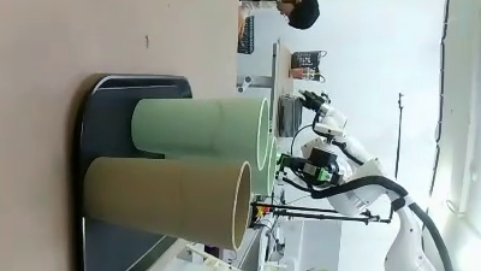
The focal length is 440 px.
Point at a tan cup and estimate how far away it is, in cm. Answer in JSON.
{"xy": [195, 200], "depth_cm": 38.3}
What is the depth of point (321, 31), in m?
3.37
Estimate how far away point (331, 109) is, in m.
2.48
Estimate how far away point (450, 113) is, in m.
3.75
